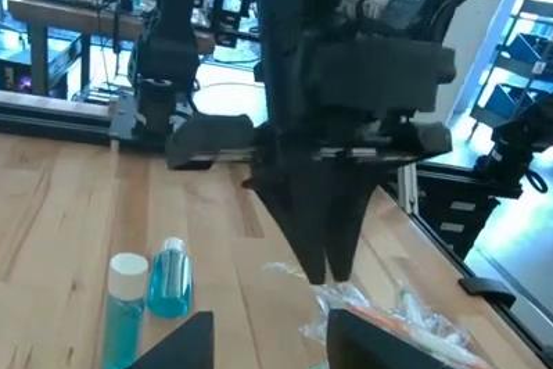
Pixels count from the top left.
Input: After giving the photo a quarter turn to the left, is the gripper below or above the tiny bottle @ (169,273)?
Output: above
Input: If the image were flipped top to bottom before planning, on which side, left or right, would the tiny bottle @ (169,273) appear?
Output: left
